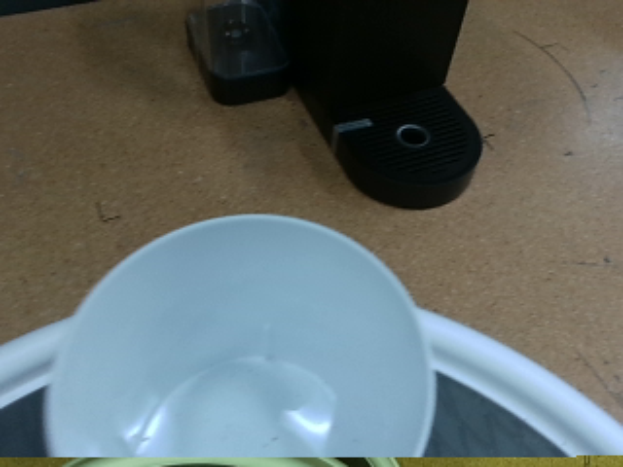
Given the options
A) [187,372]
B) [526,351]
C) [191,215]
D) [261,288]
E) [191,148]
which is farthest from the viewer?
[191,148]

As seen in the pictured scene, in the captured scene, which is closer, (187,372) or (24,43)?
(187,372)

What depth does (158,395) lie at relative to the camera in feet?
0.57

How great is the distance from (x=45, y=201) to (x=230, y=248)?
1.251 ft

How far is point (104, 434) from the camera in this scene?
13.6 cm

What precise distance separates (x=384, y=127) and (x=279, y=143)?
94 mm

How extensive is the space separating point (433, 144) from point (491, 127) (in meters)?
0.10

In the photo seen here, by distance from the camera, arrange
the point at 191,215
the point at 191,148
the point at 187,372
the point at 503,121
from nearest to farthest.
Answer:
the point at 187,372 < the point at 191,215 < the point at 191,148 < the point at 503,121

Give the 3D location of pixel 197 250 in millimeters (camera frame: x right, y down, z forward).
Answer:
(-29, 4, 138)

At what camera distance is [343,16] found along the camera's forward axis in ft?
1.48

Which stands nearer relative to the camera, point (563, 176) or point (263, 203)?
point (263, 203)

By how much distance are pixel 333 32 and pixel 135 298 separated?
1.227 ft

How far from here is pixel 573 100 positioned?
1.974 ft

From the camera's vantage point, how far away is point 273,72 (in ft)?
1.80

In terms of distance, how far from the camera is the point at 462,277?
0.45 m

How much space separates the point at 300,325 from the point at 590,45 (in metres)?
0.63

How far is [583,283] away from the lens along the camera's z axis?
0.46m

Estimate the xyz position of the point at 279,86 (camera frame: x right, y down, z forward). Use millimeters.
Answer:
(-39, -138, 561)

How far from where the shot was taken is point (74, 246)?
444 mm

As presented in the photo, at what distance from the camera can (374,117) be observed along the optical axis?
518mm

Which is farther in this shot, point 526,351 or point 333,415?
point 526,351

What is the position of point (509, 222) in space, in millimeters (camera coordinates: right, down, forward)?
(154, -8, 492)
